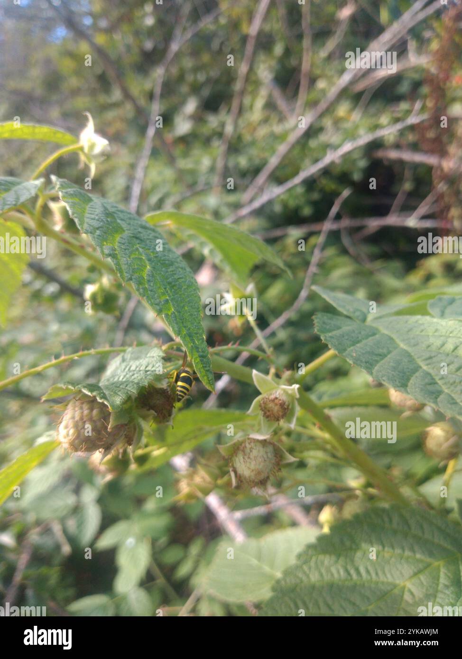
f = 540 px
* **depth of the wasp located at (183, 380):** 14.3 centimeters
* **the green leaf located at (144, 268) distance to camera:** 13.5 centimeters
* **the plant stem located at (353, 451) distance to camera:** 16.7 centimeters
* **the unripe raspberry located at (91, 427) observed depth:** 13.9 centimeters
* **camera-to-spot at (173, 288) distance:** 13.3 centimeters
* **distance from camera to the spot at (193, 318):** 12.7 centimeters
